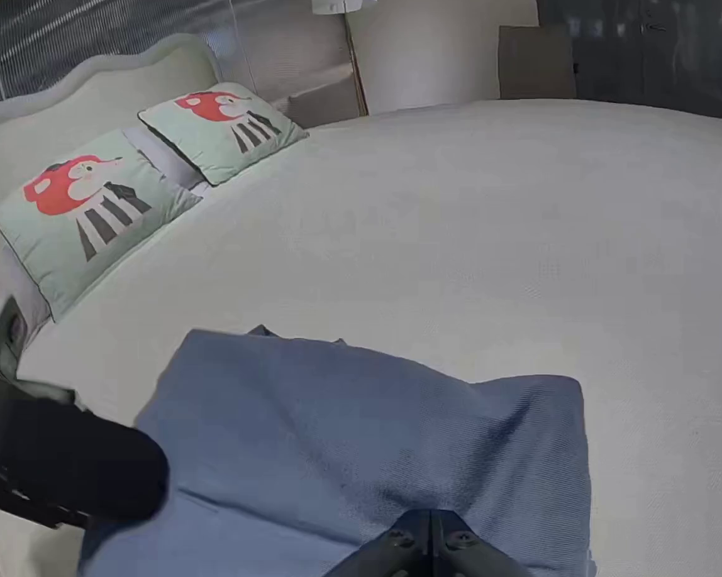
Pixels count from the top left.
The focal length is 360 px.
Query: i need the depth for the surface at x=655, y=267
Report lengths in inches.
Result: roughly 7.5 in
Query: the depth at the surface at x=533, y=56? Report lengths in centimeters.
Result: roughly 141.4 cm
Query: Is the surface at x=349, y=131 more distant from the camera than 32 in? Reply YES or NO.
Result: YES
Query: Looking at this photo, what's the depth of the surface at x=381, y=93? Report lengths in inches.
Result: roughly 100.8 in
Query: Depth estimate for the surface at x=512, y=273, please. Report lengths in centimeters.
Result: roughly 22.5 cm
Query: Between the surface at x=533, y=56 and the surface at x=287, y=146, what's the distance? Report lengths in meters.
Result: roughly 1.272 m
